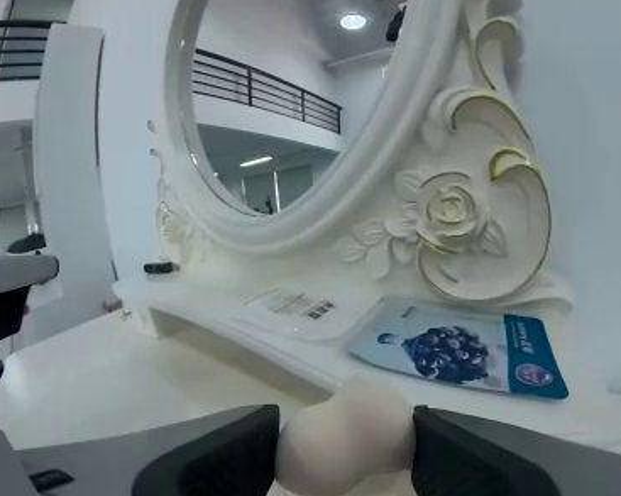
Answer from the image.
> So which is further, the white packet at (296, 308) or the beige makeup sponge at (346, 446)?
The white packet
> camera to the blue face-mask packet at (462, 354) distance pls
Use inches. No need to be exact.
About 6 inches
> What distance is the surface at (362, 393) from the camera at? Use inches. No need to be exact.
About 3 inches
